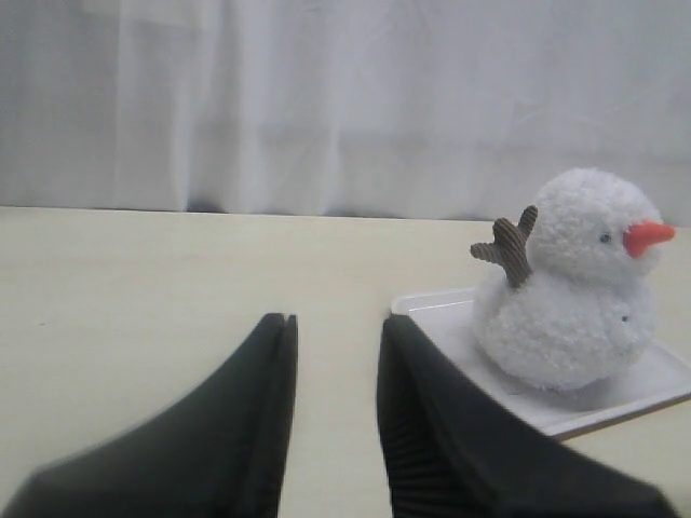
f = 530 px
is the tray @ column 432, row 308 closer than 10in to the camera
No
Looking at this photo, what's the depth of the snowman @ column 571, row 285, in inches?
It's roughly 15.8in from the lens.
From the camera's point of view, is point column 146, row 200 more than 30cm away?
Yes
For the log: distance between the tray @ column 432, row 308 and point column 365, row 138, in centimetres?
Looks like 26.9cm.
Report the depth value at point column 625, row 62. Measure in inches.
Looks like 29.7in.
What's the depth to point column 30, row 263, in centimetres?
52.2cm from the camera.
